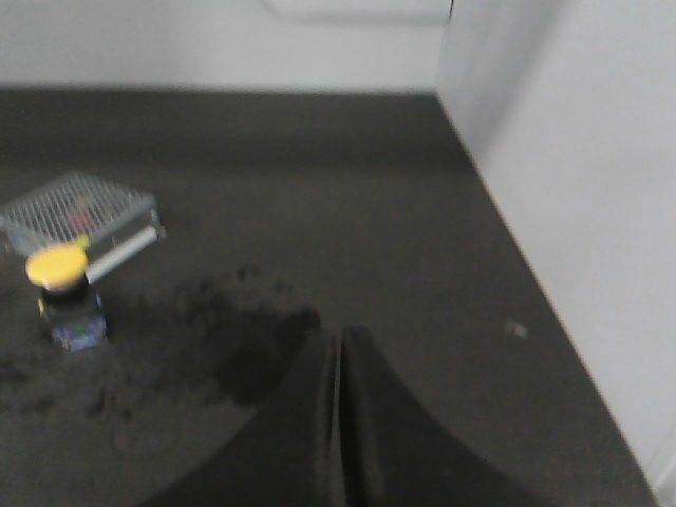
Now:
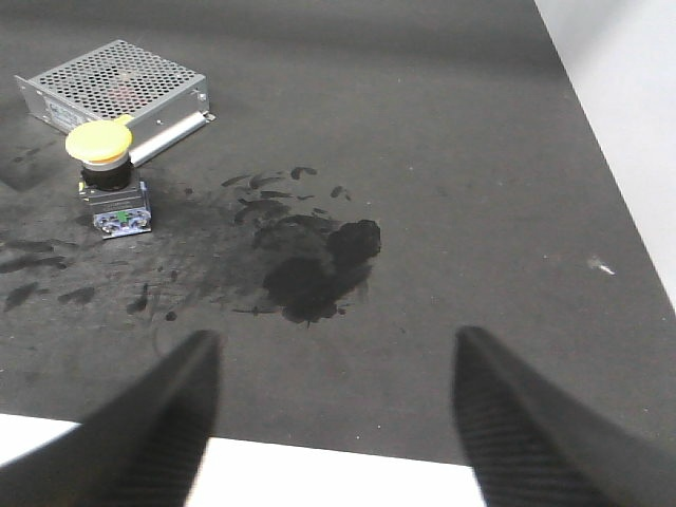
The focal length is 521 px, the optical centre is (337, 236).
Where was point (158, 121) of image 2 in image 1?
[113, 241]
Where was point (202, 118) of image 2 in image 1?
[154, 234]
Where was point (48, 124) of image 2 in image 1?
[9, 251]
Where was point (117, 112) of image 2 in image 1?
[74, 236]
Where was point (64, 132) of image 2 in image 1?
[25, 257]
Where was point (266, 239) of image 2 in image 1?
[216, 335]
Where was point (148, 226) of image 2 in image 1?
[104, 336]
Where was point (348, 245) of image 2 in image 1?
[291, 333]
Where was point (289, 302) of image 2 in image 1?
[239, 390]
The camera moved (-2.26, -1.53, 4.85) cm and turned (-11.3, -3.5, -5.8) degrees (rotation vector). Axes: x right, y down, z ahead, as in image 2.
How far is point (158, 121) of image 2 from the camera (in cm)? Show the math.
Match in image 1: (113, 241)
Lens distortion: small
Corrected for the turn = (113, 241) rotated by (11.3, 3.5, 5.8) degrees = (151, 117)
Parallax in x = 151 - 158 = -7 px, too small to triangulate
Estimated depth ~ 43.3 cm
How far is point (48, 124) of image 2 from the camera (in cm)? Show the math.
Match in image 1: (9, 251)
Lens distortion: small
Corrected for the turn = (9, 251) rotated by (11.3, 3.5, 5.8) degrees = (51, 117)
Parallax in y = 117 - 124 = -7 px, too small to triangulate
Estimated depth ~ 46.0 cm
